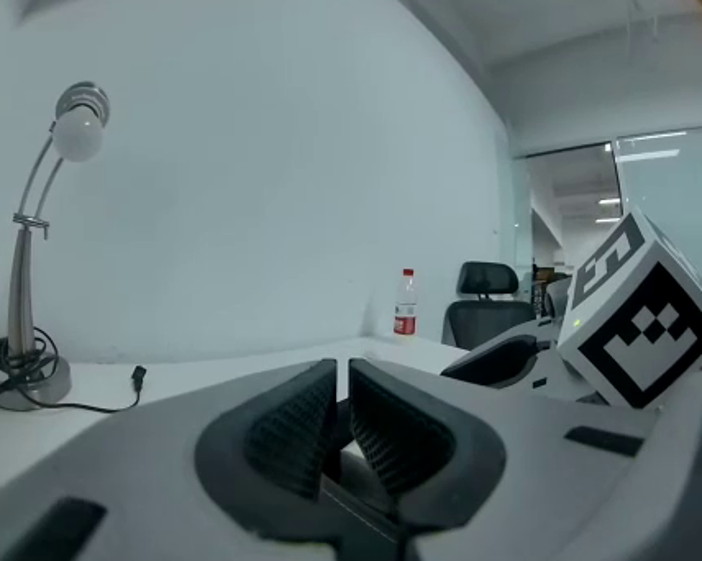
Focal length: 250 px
**Question:** i need the depth for the point at (379,223)
(1) 80.0 cm (2) 55.8 cm (3) 39.0 cm
**Answer:** (1) 80.0 cm

**Question:** Which object has the greater depth, the point at (527,64) or the point at (456,141)?
(1) the point at (527,64) (2) the point at (456,141)
**Answer:** (1) the point at (527,64)

**Question:** Please report the distance between the lens and the point at (410,402).
(1) 7.5 cm (2) 23.2 cm (3) 13.2 cm (4) 4.3 cm
**Answer:** (1) 7.5 cm

**Question:** Say how far the point at (410,402) is from the point at (379,223).
(1) 76.2 cm (2) 328.8 cm (3) 124.1 cm (4) 202.0 cm
**Answer:** (1) 76.2 cm

**Question:** Give me the difference in range between the point at (474,266) and the point at (163,233), the first being farther.
(1) 143.4 cm (2) 48.1 cm (3) 83.1 cm
**Answer:** (3) 83.1 cm

